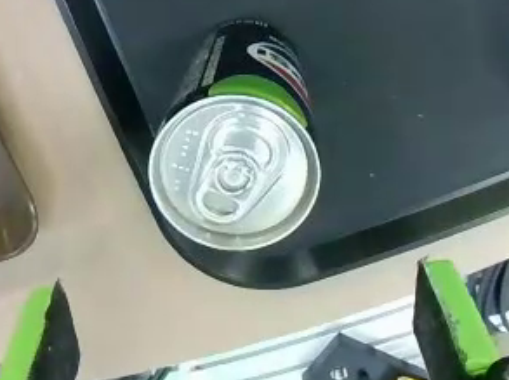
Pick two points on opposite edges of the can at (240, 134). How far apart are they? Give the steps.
Physical span ≈ 4.6 cm
Opposite edges: (158, 134), (311, 134)
Span in pixels = 311 − 158 = 153 px
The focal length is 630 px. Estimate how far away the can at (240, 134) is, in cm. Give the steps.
Distance = focal length × physical span / span in pixels = 630 × 4.6 / 153 = 18.9 cm
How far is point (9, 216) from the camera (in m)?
0.32
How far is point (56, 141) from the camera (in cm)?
31.4
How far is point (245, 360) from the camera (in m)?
0.54
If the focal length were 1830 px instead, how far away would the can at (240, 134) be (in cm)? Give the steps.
Distance = focal length × physical span / span in pixels = 1830 × 4.6 / 153 = 55.0 cm
